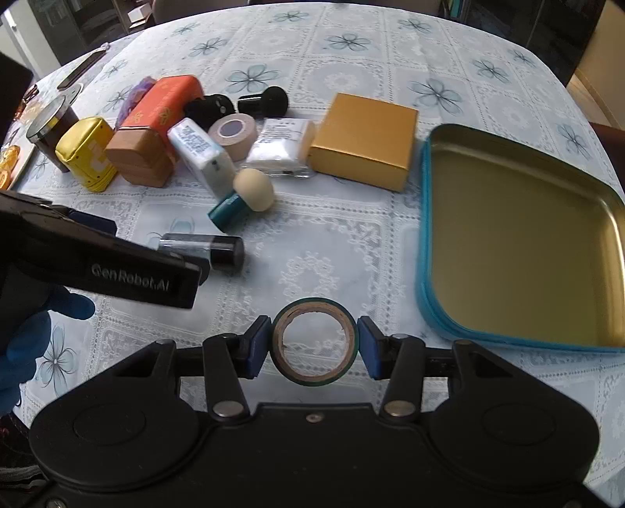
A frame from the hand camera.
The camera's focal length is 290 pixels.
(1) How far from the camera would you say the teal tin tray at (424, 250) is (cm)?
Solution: 20.5 centimetres
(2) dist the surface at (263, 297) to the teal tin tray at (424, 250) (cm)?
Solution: 12.8 centimetres
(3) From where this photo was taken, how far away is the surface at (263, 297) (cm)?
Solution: 22.7 centimetres
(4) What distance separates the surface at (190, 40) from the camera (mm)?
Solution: 436 millimetres
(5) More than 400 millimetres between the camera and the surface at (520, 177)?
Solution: nope
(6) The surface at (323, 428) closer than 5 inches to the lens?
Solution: yep
